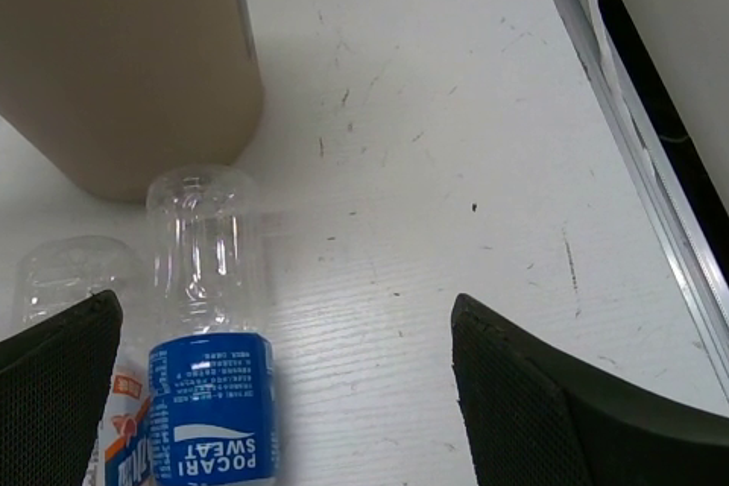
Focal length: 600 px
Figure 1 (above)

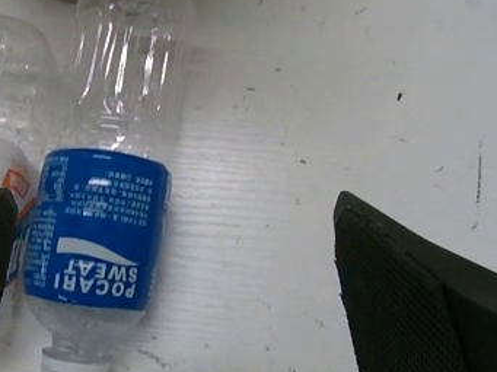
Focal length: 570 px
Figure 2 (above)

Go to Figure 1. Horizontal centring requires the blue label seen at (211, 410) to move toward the right.
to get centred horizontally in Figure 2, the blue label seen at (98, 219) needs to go right.
